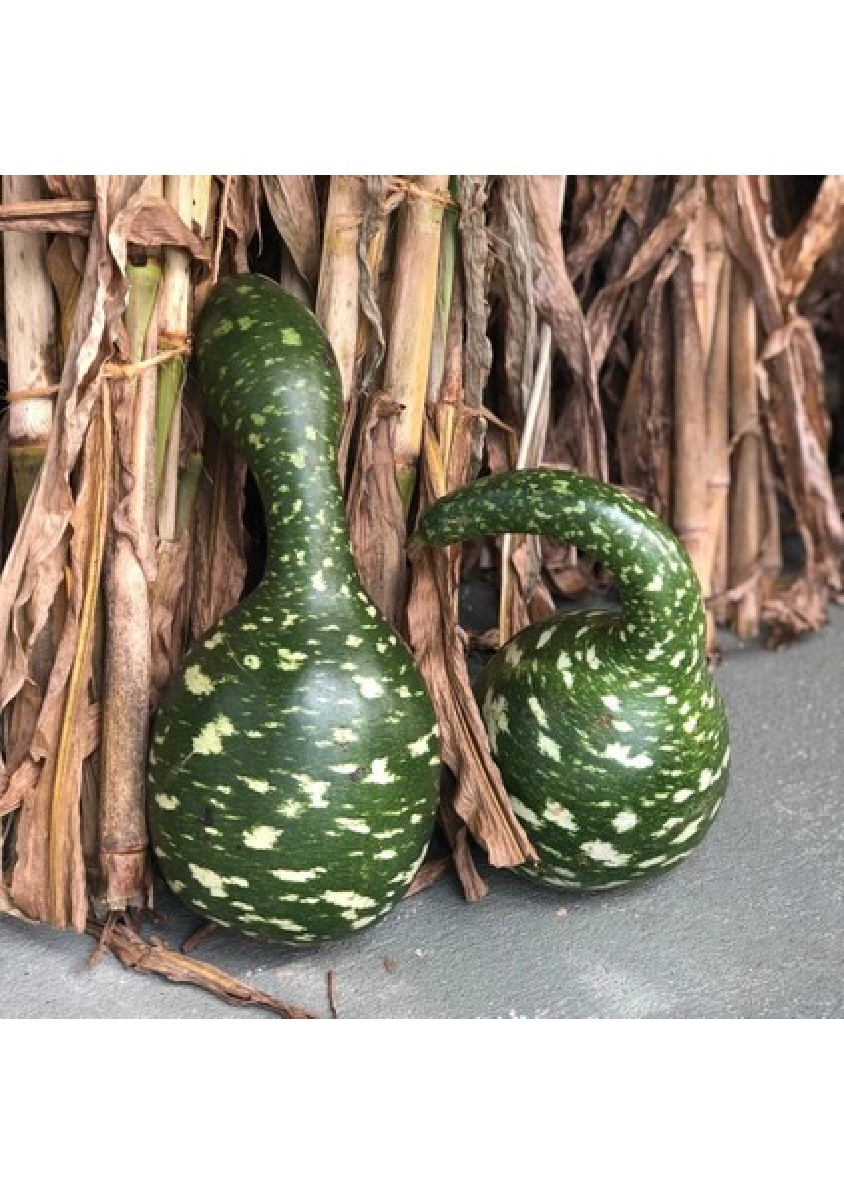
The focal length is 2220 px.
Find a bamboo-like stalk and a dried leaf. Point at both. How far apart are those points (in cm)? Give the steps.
Bamboo-like stalk: pixel (130, 613), depth ≈ 101.5 cm
Dried leaf: pixel (460, 713), depth ≈ 105.7 cm
Gap across the image ≈ 15.9 cm
Depth gap = 105.7 − 101.5 = 4.2 cm
Total distance = √(gap across the image² + depth gap²) = √(15.9² + 4.2²) = 16.4 cm
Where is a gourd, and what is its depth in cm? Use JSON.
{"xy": [293, 669], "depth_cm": 97.5}
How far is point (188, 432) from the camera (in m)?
1.049
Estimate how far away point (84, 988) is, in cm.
99.2
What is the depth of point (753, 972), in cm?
101.1
